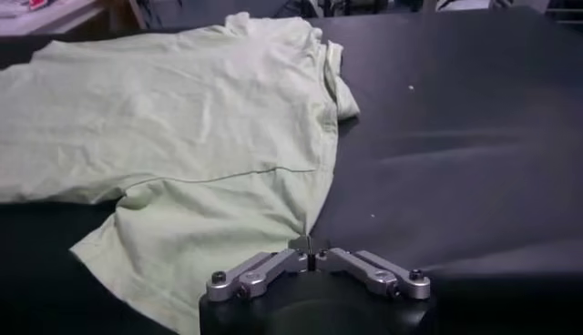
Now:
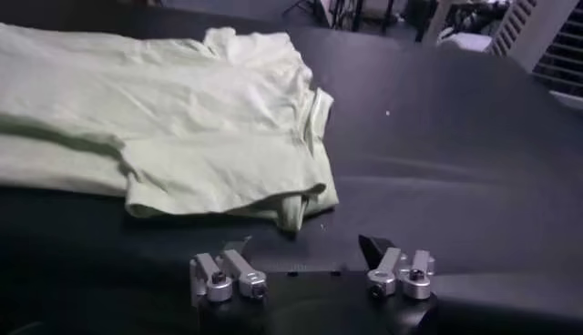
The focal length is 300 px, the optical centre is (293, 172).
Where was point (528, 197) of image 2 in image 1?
out of view
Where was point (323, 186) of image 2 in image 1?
moved
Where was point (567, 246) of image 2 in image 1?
out of view
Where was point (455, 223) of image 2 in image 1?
[519, 183]
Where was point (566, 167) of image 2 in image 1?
out of view
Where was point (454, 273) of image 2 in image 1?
[533, 238]
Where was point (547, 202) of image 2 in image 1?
out of view
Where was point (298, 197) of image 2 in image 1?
moved
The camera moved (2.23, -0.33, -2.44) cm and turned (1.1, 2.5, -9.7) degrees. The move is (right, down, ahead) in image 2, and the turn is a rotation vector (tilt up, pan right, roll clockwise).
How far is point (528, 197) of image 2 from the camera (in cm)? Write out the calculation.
In image 1: out of view, so can't triangulate
Estimated depth ≈ 32.6 cm
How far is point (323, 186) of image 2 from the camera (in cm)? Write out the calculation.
In image 1: it moved, so can't triangulate
Estimated depth ≈ 28.5 cm
